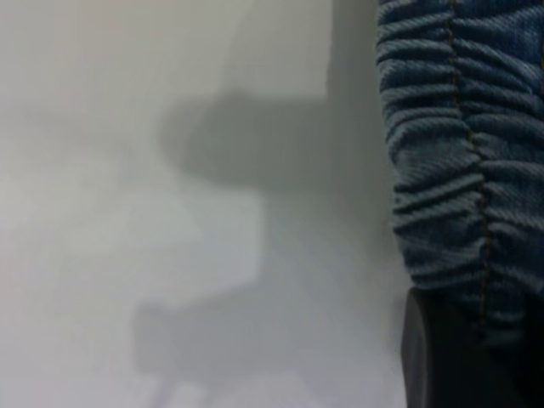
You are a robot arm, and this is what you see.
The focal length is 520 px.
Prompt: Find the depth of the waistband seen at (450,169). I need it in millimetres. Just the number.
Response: 134

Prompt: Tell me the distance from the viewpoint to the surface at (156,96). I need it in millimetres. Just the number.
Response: 184

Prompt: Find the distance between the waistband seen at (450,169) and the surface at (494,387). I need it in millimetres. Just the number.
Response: 63

